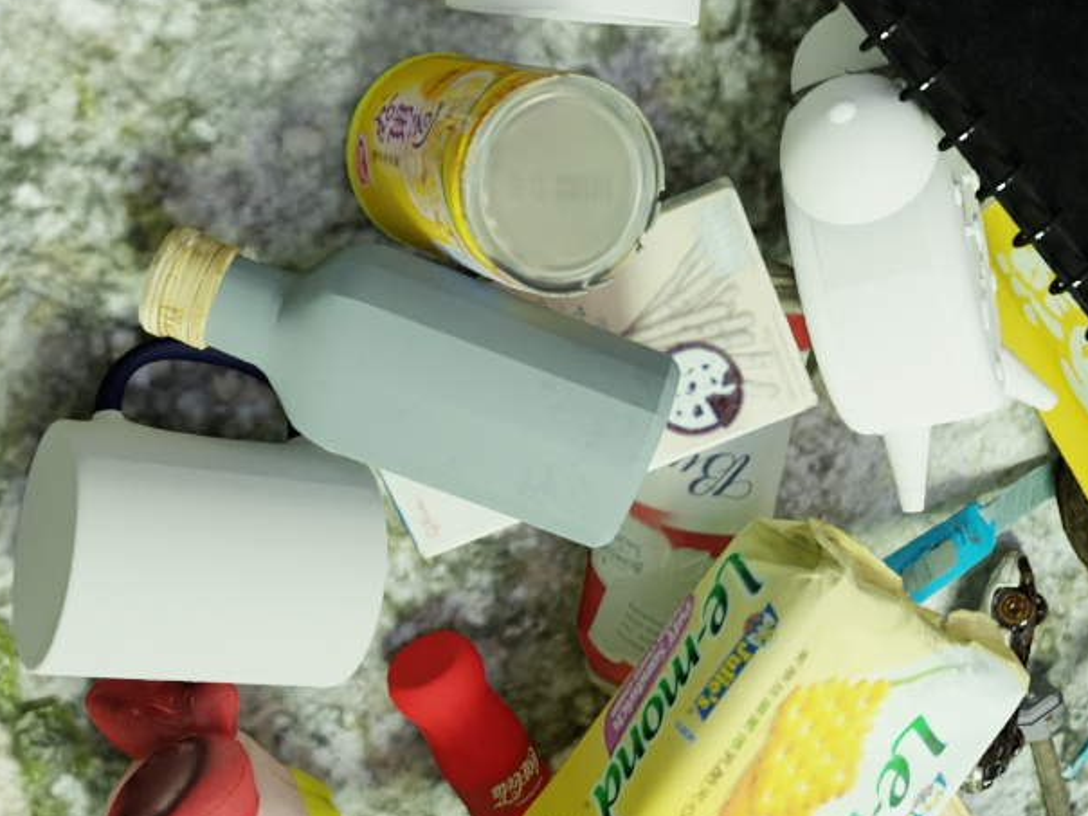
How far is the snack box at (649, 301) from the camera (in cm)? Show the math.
Edges: (379, 476), (781, 304)
True size ≈ 15.0 cm
Size in the image = √((781 − 379)² + (476 − 304)²) = 437 px
Focal length ≈ 1650 px
Depth = focal length × true size / size in the image = 1650 × 15.0 / 437 = 56.6 cm
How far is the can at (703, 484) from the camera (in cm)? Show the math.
Edges: (805, 324), (590, 675)
True size ≈ 15.6 cm
Size in the image = √((805 − 590)² + (675 − 324)²) = 412 px
Depth = focal length × true size / size in the image = 1650 × 15.6 / 412 = 62.5 cm
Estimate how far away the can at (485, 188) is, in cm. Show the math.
Edges: (347, 172), (664, 172)
True size ≈ 10.0 cm
Size in the image = 664 − 347 = 317 px
Depth = focal length × true size / size in the image = 1650 × 10.0 / 317 = 52.1 cm
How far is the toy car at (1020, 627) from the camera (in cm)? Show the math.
Edges: (1011, 549), (987, 789)
True size ≈ 11.1 cm
Size in the image = √((1011 − 987)² + (789 − 549)²) = 241 px
Depth = focal length × true size / size in the image = 1650 × 11.1 / 241 = 76.0 cm
